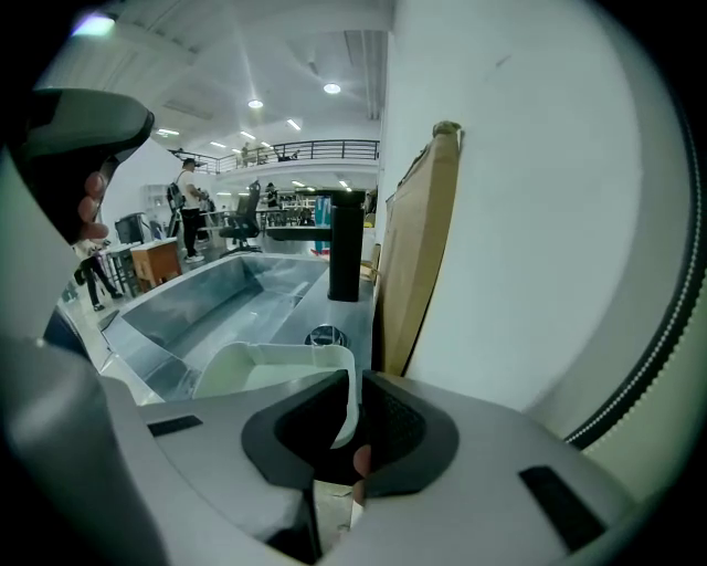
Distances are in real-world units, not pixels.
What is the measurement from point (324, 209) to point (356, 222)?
8.143 feet

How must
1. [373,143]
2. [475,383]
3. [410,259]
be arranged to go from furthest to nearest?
[373,143] → [410,259] → [475,383]

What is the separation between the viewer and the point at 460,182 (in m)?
0.078

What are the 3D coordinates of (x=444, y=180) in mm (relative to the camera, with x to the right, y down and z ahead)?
(55, -63, 83)

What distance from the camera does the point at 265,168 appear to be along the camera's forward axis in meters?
4.690

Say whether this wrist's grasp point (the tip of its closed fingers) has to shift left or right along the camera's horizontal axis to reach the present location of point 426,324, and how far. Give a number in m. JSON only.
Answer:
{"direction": "right", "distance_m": 0.062}

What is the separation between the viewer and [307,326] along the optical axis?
0.213m

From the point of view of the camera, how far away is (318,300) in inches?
10.96

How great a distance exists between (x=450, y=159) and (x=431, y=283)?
3.18 inches

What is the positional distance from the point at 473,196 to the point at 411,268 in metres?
0.066

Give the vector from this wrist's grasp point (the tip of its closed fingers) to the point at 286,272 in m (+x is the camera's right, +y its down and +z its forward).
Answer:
(-0.214, -0.091, 0.418)

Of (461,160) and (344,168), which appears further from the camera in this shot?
(344,168)

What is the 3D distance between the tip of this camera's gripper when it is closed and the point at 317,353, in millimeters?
48

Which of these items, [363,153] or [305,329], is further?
[363,153]

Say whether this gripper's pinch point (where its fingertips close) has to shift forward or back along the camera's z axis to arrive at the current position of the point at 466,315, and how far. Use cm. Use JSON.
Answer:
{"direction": "back", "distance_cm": 3.6}

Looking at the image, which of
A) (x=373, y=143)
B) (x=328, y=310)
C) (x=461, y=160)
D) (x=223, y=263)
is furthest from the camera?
(x=373, y=143)

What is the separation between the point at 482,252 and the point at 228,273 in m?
0.607

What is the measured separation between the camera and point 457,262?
0.272ft

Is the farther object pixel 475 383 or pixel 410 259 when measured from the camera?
pixel 410 259

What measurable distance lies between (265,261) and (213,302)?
0.211 m

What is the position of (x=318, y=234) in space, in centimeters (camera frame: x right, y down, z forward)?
(-5.1, -7.2, 23.6)

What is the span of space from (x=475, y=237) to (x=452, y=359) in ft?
0.208

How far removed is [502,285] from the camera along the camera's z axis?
0.162 feet

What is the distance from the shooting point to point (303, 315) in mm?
236

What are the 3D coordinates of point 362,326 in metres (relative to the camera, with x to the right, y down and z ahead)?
(0.013, 0.057, 0.218)

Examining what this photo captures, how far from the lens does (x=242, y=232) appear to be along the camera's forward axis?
2139mm

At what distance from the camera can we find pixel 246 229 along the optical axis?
2.137 m
